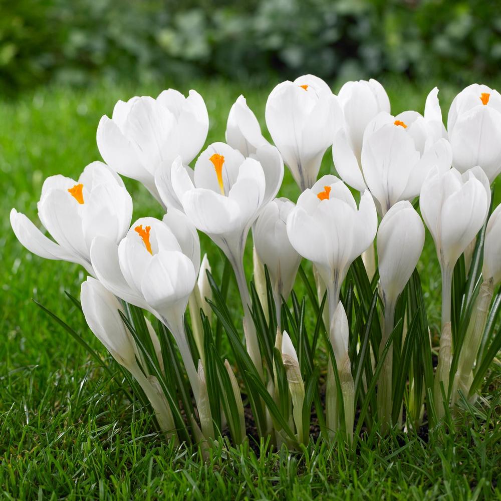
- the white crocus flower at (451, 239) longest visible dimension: 11.2 cm.
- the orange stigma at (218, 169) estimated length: 1.9 cm.
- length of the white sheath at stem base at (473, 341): 6.4 cm.
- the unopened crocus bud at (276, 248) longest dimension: 6.0 cm.
